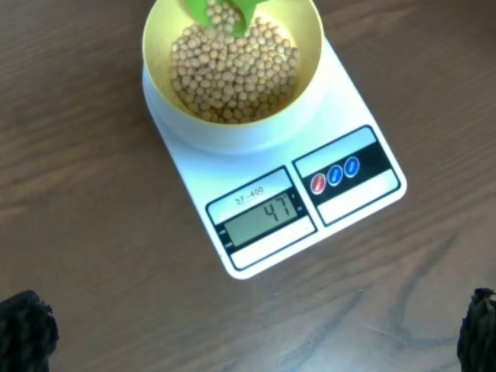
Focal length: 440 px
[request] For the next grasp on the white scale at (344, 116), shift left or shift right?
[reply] right
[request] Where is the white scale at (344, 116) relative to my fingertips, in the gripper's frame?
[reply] right: 0.065 m; down: 0.037 m; forward: 0.249 m
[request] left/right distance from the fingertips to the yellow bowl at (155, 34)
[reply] left: 0.072 m
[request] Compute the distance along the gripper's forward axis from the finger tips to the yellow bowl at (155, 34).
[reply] 0.235 m
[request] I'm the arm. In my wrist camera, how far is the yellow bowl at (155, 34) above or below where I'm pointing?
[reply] up: 0.026 m
